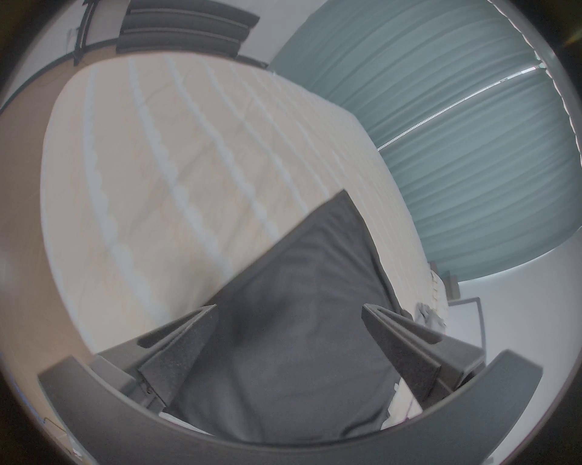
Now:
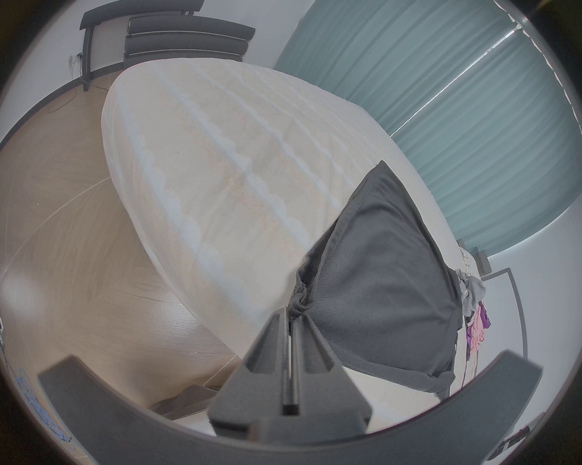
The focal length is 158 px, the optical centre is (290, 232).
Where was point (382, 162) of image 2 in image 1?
[343, 191]
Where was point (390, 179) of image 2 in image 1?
[348, 212]
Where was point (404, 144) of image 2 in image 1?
[394, 158]
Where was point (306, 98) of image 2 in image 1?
[267, 102]
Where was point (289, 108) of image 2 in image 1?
[222, 122]
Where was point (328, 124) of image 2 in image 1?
[279, 140]
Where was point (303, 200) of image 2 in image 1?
[177, 274]
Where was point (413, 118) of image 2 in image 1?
[406, 133]
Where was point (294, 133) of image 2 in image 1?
[205, 165]
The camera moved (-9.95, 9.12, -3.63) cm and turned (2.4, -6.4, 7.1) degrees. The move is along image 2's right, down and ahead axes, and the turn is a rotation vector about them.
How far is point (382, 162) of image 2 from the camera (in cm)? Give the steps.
Match in image 1: (343, 191)
Lens distortion: too large to triangulate
Depth ≈ 36.3 cm
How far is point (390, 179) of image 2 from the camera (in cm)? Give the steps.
Match in image 1: (348, 212)
Lens distortion: too large to triangulate
Depth ≈ 32.9 cm
